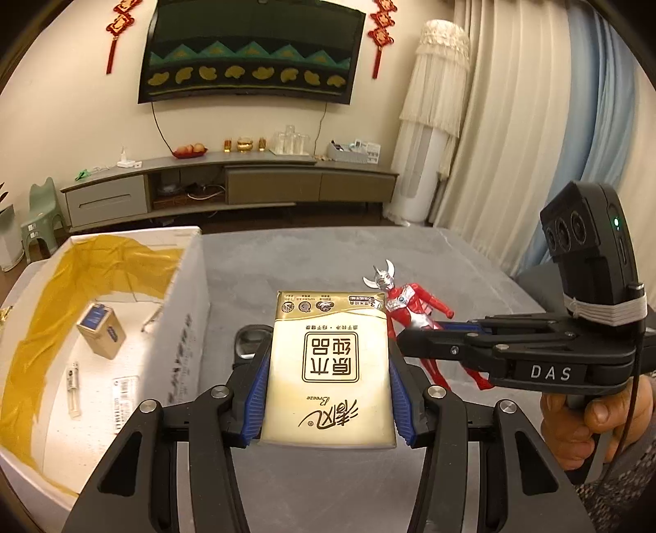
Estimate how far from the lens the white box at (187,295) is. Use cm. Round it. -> 21
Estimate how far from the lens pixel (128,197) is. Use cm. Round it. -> 105
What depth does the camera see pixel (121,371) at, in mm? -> 211
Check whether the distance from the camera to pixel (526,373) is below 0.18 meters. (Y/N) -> Y
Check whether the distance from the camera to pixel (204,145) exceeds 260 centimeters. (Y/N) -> N
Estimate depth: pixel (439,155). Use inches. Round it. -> 63
